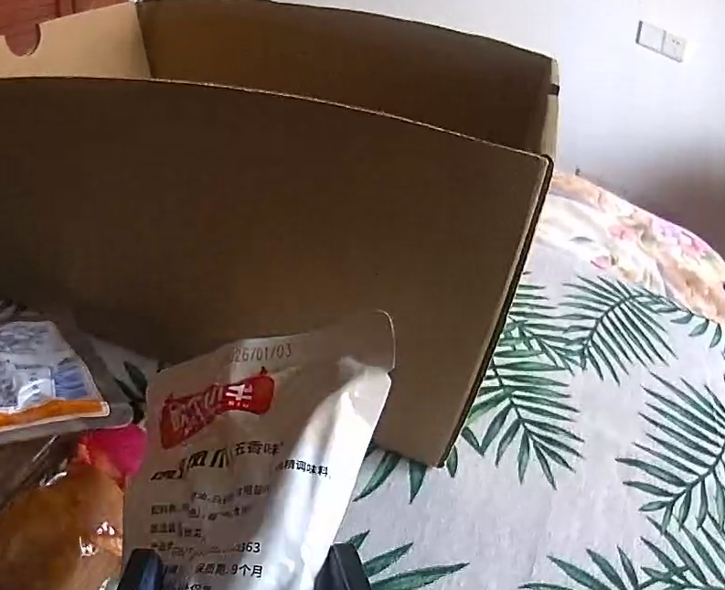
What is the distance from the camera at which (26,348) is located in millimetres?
176

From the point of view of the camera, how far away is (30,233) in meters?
0.207

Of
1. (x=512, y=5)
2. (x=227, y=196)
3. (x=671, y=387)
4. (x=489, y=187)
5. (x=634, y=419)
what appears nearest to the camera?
(x=489, y=187)

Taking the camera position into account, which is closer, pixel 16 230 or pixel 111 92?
pixel 111 92

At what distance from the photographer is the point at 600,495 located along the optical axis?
0.206 metres

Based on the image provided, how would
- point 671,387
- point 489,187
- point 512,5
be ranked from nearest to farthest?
1. point 489,187
2. point 671,387
3. point 512,5

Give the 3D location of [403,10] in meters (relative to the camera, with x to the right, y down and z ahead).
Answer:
(0.189, -1.002, 1.803)

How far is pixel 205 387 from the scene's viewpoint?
5.50 inches

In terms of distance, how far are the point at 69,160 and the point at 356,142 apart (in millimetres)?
105

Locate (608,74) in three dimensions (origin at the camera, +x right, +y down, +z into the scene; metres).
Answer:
(0.867, -0.785, 1.713)

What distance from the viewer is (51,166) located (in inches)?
7.12

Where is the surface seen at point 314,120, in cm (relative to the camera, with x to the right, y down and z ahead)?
(-1.1, -4.6, 14.4)

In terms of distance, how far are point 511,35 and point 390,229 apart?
6.232 feet

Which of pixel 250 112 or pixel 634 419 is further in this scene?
pixel 634 419

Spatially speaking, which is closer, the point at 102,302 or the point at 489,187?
the point at 489,187

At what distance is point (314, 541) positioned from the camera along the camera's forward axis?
10.2cm

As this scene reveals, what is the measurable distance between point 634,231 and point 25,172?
1170 mm

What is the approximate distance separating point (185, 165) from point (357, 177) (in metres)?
0.055

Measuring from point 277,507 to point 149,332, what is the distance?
136 millimetres

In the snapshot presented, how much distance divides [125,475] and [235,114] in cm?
10.7

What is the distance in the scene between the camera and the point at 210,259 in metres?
0.183

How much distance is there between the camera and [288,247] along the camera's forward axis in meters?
0.171

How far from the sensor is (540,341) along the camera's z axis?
283 mm
